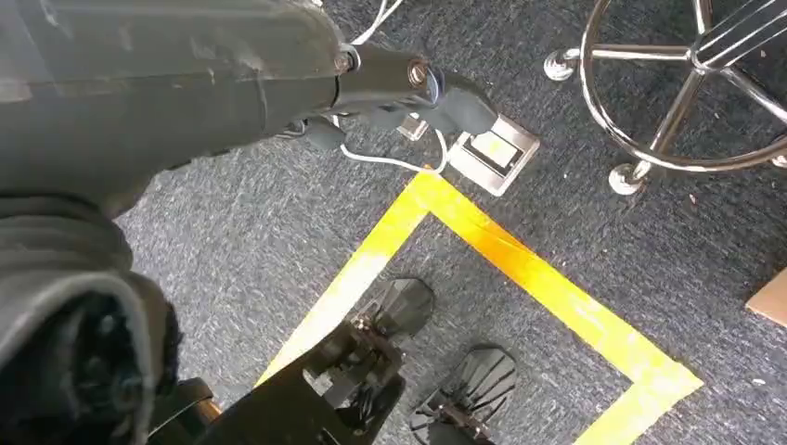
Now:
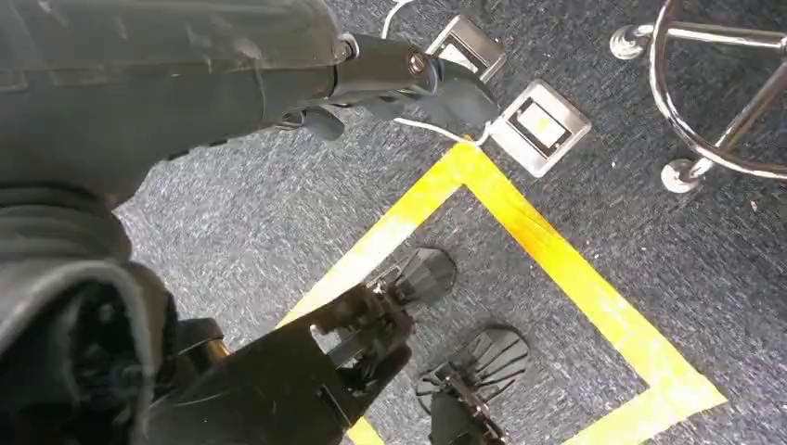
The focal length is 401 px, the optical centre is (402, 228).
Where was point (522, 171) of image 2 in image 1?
[482, 193]
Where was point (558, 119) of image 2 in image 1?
[508, 140]
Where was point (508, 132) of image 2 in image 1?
[464, 157]
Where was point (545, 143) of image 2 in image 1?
[500, 163]
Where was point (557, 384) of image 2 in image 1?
[547, 394]
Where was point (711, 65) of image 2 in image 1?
[633, 78]
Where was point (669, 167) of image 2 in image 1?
[614, 172]
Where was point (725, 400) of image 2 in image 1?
[702, 384]
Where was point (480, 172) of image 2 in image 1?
[443, 198]
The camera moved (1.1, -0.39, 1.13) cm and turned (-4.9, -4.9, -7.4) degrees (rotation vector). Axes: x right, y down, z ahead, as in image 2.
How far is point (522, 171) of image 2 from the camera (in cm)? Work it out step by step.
In image 1: (482, 193)
Lens distortion: small
Without the rotation = (482, 193) rotated by (4.9, 4.9, 7.4) degrees = (526, 170)
Shift in x = 526 - 522 = 4 px, too small to triangulate
Estimated depth ≈ 71.8 cm
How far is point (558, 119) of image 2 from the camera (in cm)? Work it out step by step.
In image 1: (508, 140)
Lens distortion: small
Without the rotation = (508, 140) rotated by (4.9, 4.9, 7.4) degrees = (562, 118)
Shift in x = 562 - 558 = 4 px, too small to triangulate
Estimated depth ≈ 68.5 cm
